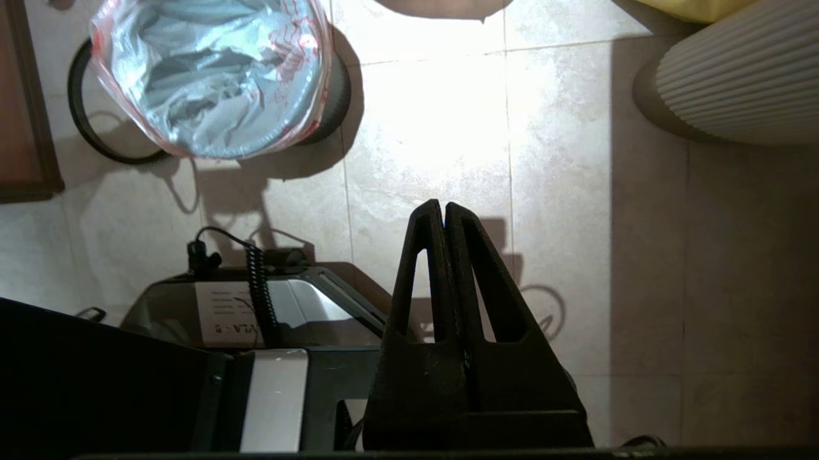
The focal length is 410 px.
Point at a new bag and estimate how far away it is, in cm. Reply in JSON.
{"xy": [211, 76], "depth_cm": 59.4}
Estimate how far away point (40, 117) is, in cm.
82.3
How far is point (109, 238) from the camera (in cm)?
85.7
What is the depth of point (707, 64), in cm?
50.2
